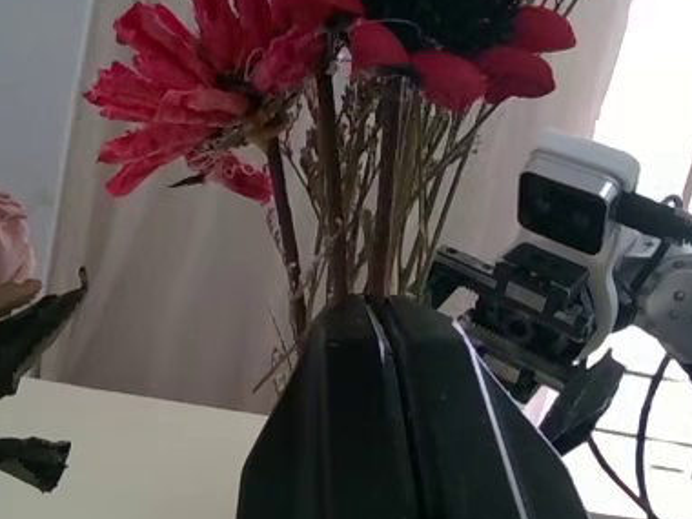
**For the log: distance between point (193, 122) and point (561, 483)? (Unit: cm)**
7.8 cm

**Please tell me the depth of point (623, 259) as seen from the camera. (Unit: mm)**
354 mm

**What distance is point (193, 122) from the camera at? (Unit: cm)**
11.4 cm

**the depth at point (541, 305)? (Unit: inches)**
12.2 in

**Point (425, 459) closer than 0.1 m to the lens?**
yes

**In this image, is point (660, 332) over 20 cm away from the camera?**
yes

